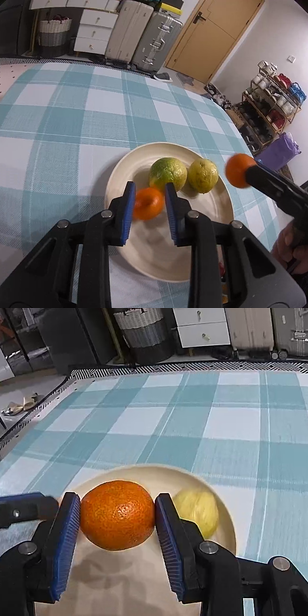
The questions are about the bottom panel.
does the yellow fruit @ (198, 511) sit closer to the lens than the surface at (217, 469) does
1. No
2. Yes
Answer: 2.
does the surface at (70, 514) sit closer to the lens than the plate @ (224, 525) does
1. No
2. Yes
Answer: 2.
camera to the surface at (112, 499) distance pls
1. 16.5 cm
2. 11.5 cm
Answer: 2.
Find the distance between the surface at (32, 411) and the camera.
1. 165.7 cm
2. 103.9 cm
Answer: 1.
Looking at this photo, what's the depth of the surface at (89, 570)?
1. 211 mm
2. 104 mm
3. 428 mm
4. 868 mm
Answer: 1.
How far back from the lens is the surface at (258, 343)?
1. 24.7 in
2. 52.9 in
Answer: 2.
